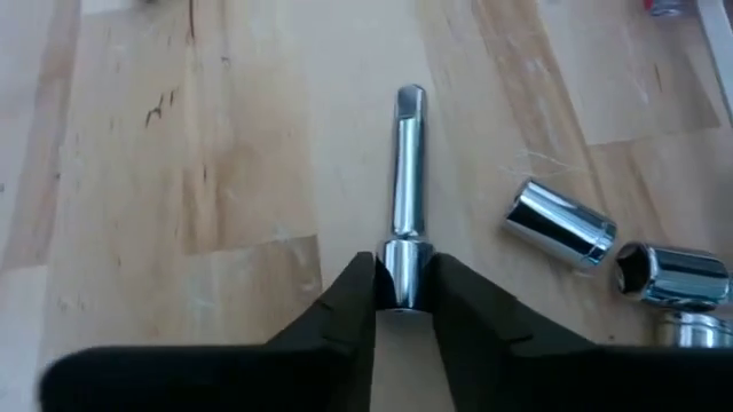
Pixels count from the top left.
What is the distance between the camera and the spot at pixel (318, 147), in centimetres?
12.5 cm.
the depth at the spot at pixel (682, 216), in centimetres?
11.9 cm.
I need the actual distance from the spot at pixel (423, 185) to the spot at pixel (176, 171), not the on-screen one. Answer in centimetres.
8.3 cm.
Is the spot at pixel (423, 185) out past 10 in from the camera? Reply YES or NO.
NO.
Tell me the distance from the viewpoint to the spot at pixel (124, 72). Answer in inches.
5.2 in.
